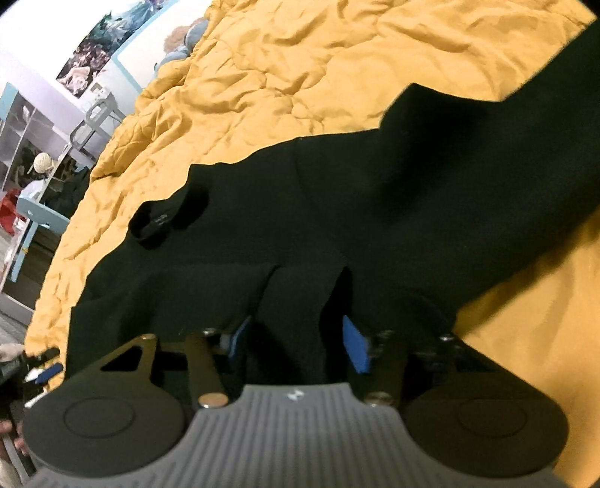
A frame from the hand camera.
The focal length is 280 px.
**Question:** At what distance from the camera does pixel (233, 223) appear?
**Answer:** 25.3 centimeters.

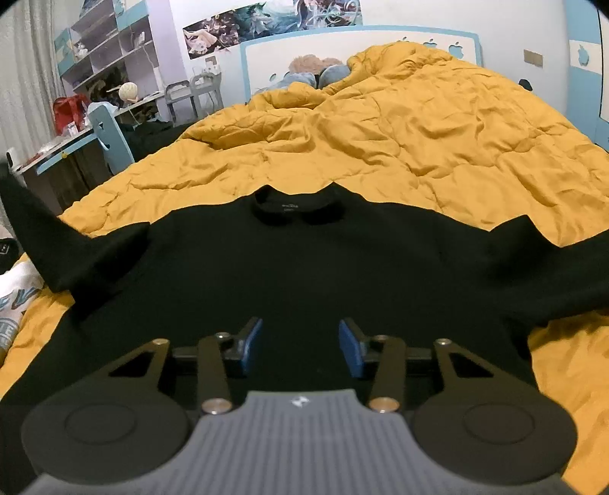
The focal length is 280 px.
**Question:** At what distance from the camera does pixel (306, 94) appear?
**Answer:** 90.6 centimeters.

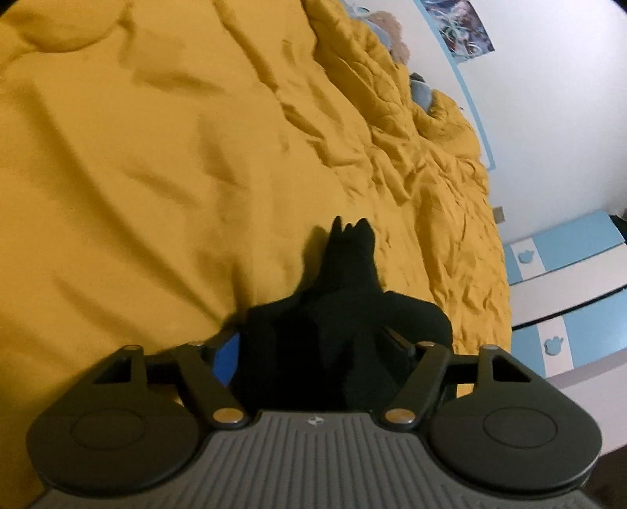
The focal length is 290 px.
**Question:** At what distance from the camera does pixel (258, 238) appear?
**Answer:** 15.6 centimeters.

